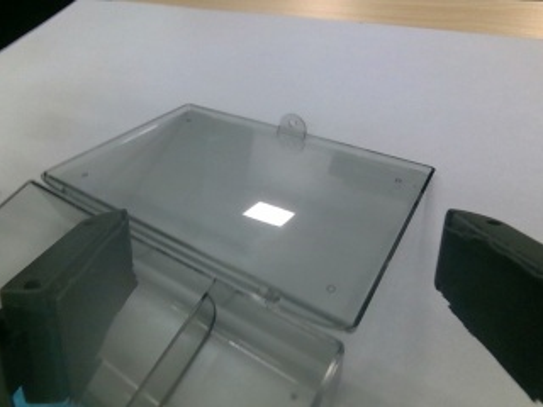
The lid at [248, 204] is how far from the camera? Answer: about 0.217 metres
The box at [231, 356] is how far from the camera? Answer: about 0.162 metres
Pixel [201, 350] is how far from the camera? Answer: about 0.166 metres
Pixel [377, 382] is how far from the camera? Answer: about 0.151 metres
Pixel [387, 204] is how far from the camera? Answer: about 0.204 metres
Pixel [73, 253] is how far from the camera? Answer: about 0.071 metres
What depth would a depth sensor at the camera report for pixel [67, 75]? Answer: about 0.355 metres
Straight-line distance, pixel [201, 350] to the box at [231, 356]? Answer: about 0.015 metres
